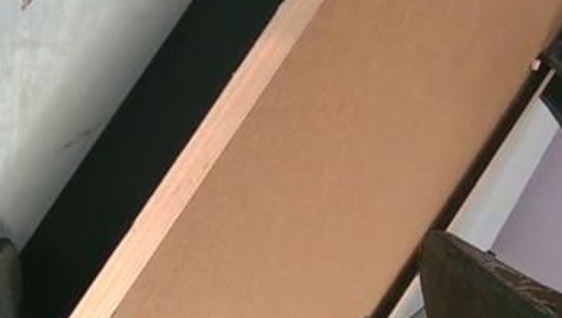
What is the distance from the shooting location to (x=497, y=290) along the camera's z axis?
0.360 ft

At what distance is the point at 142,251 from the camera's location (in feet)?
0.492

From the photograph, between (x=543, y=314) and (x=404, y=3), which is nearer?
(x=543, y=314)

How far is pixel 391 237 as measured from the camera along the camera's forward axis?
379mm

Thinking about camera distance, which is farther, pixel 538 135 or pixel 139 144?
pixel 538 135

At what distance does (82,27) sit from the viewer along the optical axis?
131mm

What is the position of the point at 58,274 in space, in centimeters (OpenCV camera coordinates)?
(-4.8, 2.5, 14.4)

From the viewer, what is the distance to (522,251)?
2.910 feet

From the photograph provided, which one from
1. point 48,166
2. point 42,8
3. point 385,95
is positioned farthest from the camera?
point 385,95

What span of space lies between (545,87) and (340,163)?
0.267m

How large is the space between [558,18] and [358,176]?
0.239 meters

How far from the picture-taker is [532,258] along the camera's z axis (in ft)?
2.892

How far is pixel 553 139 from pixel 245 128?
74.0 cm

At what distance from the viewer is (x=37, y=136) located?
136mm

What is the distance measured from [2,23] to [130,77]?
0.038 meters

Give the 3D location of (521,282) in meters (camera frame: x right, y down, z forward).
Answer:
(0.038, 0.020, 0.113)

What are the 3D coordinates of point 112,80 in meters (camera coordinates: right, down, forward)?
(-0.037, -0.017, 0.146)

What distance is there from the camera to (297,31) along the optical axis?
15.9 cm

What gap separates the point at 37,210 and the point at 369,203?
190 millimetres

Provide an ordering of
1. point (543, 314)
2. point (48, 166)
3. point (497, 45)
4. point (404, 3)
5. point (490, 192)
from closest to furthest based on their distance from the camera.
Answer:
point (543, 314), point (48, 166), point (404, 3), point (497, 45), point (490, 192)

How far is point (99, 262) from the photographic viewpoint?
0.142m

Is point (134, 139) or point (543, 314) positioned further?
point (134, 139)
